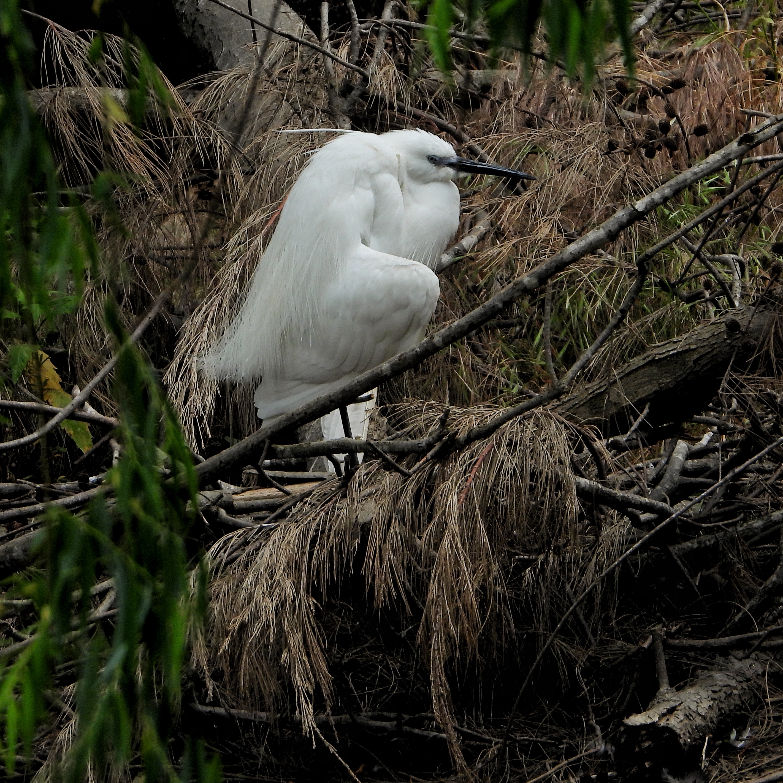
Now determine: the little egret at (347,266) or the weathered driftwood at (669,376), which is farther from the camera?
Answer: little egret
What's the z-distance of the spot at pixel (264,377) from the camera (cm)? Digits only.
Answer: 165
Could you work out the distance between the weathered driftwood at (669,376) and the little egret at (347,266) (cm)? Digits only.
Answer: 44
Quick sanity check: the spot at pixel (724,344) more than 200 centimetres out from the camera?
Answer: No.
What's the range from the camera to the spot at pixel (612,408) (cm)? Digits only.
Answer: 137
